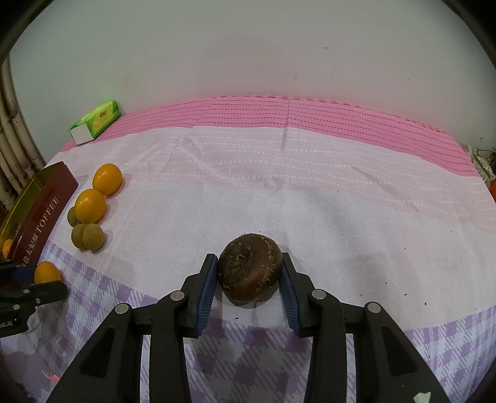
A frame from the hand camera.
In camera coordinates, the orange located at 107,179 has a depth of 6.8 inches.
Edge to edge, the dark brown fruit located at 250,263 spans 1.5 inches.
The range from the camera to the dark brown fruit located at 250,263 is 3.8 inches.
